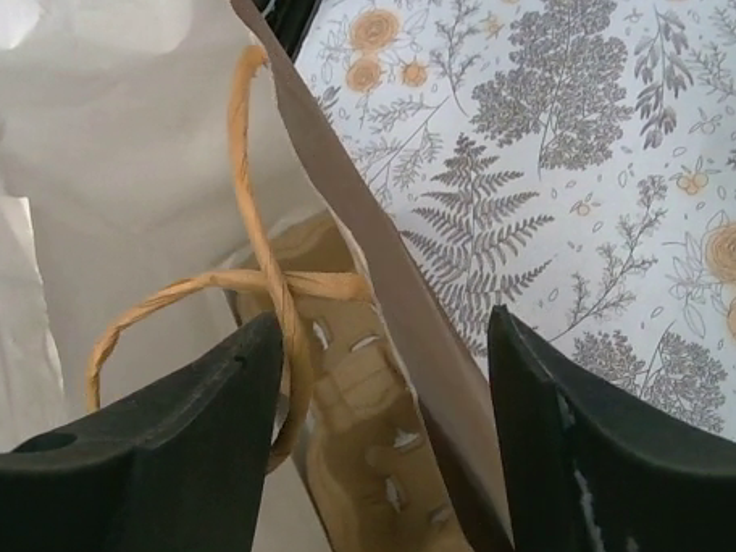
When the spot at pixel (x=108, y=267) and the spot at pixel (x=54, y=396) are compared by distance to the camera, the closer is the spot at pixel (x=54, y=396).
The camera's distance to the spot at pixel (x=8, y=42) comes out to 207 millimetres.
The nearer to the camera, of the spot at pixel (x=380, y=522) and the spot at pixel (x=449, y=55), is the spot at pixel (x=380, y=522).
Relative to the camera, the spot at pixel (x=704, y=367) sits at a depth of 348 millimetres.
The spot at pixel (x=70, y=455) is at a depth of 70 millimetres.
